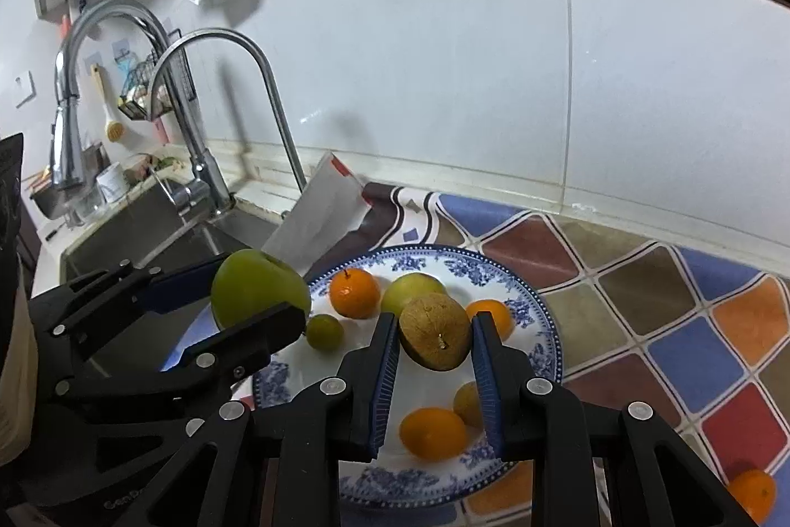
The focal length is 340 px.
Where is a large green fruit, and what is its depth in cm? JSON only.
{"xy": [252, 282], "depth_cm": 13.3}
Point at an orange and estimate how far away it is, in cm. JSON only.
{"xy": [353, 292], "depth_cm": 25.0}
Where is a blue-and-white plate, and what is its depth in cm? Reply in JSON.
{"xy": [397, 477], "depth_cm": 15.4}
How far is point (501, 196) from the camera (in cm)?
30.6
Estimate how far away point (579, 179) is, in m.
0.27
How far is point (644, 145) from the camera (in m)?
0.22
